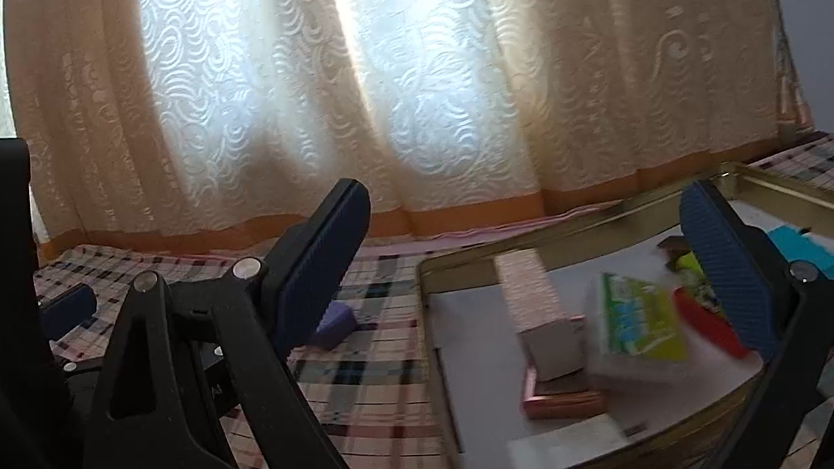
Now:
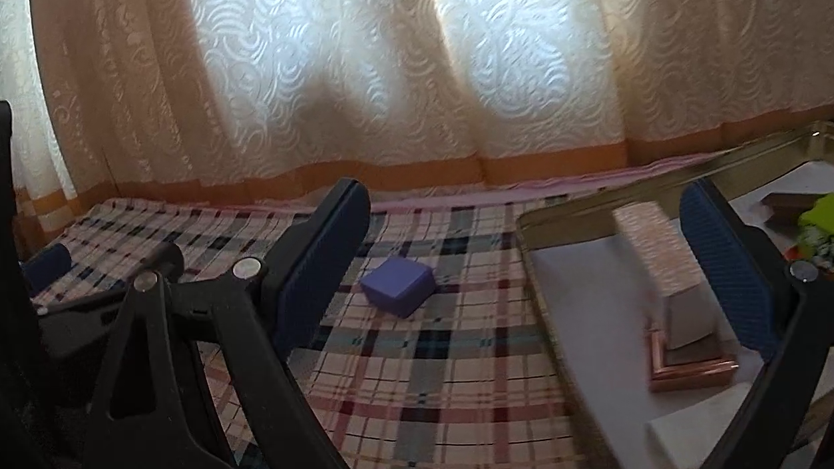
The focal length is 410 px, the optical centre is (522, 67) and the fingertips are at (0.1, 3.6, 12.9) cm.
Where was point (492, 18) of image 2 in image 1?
[404, 84]
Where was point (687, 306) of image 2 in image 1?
[543, 343]
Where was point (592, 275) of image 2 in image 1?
[490, 314]
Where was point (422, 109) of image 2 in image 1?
[348, 168]
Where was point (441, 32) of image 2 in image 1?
[361, 98]
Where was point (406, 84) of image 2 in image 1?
[333, 145]
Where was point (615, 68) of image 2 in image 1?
[524, 125]
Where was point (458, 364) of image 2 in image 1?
[368, 389]
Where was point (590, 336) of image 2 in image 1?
[479, 368]
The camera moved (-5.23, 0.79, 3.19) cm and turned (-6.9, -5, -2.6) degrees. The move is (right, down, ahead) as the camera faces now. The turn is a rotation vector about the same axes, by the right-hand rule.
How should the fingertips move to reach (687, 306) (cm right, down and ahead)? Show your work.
Same point in image 1: (543, 343)
Lens distortion: too large to triangulate
Estimated depth ≈ 14.5 cm
Right of the camera ≈ 7.1 cm
Down from the camera ≈ 10.3 cm
From the fingertips = (right, down, depth) − fingertips = (7.1, 10.3, 14.5) − (0.1, 3.6, 12.9) = (7.0, 6.7, 1.6) cm
Would the fingertips close on that exact spot? no
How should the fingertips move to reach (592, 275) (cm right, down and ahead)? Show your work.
Same point in image 1: (490, 314)
Lens distortion: too large to triangulate
Estimated depth ≈ 23.8 cm
Right of the camera ≈ 4.5 cm
Down from the camera ≈ 13.4 cm
From the fingertips = (right, down, depth) − fingertips = (4.5, 13.4, 23.8) − (0.1, 3.6, 12.9) = (4.4, 9.8, 10.9) cm
Would the fingertips close on that exact spot? no
